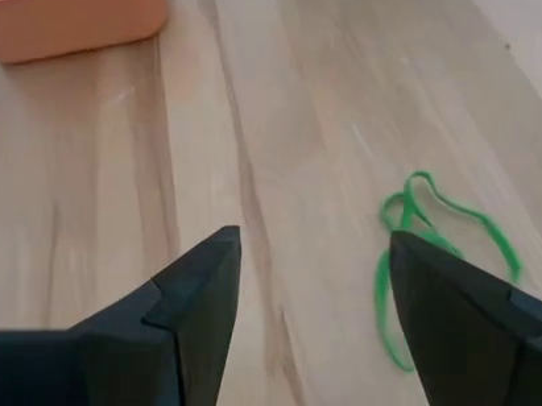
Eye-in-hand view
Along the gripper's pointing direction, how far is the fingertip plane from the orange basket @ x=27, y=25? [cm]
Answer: Around 20.2 cm.
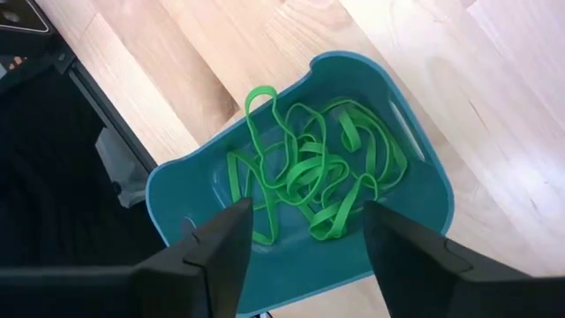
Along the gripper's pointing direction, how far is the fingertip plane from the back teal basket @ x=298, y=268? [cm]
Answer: Around 4.8 cm.
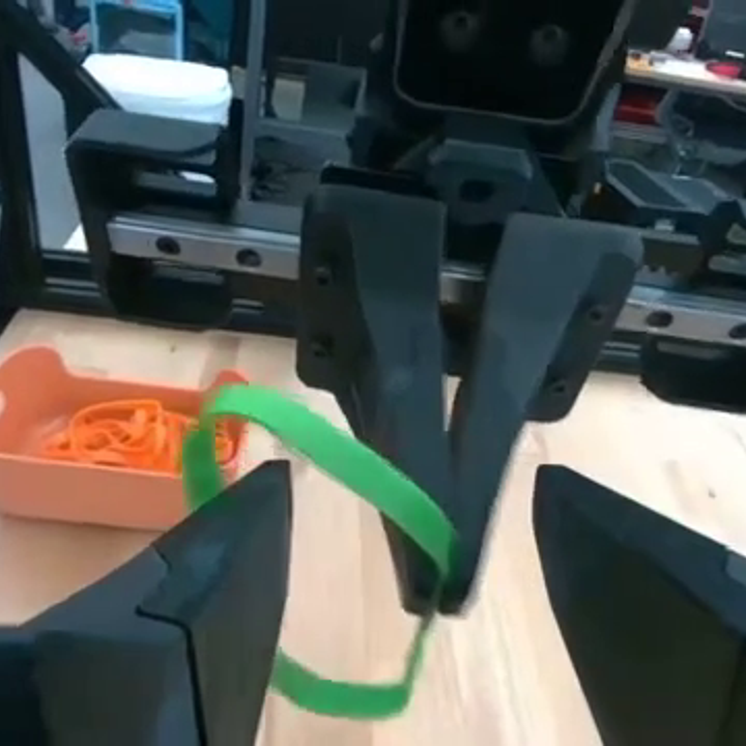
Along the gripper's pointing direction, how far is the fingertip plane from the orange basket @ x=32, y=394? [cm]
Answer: Around 29.1 cm.
